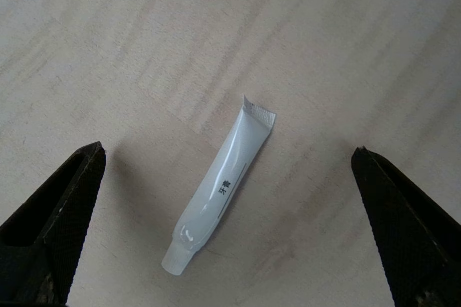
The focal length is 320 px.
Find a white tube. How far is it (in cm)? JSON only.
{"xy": [250, 131], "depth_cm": 11.7}
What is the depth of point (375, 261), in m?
0.127
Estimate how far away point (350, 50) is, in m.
0.123
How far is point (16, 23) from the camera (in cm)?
13.1
